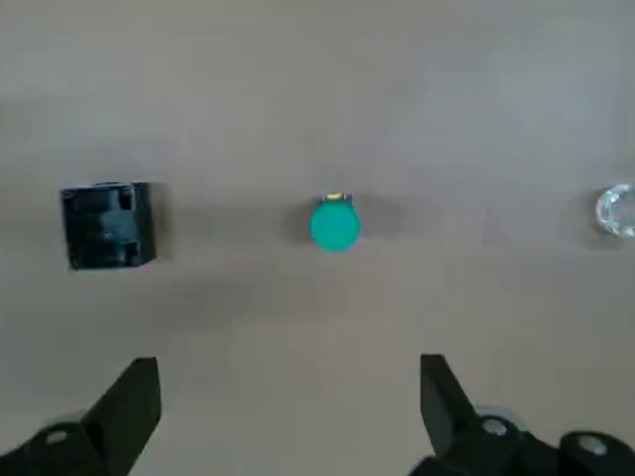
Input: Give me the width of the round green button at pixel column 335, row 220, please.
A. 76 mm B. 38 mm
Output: B
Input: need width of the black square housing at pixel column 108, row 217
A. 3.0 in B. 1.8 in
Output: A
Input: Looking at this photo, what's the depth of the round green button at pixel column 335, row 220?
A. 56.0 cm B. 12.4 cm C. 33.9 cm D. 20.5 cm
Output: C
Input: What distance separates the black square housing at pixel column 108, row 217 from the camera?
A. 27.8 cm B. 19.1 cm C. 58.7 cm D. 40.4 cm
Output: D
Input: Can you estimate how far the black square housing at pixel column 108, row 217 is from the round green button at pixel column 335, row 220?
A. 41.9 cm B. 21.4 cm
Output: B
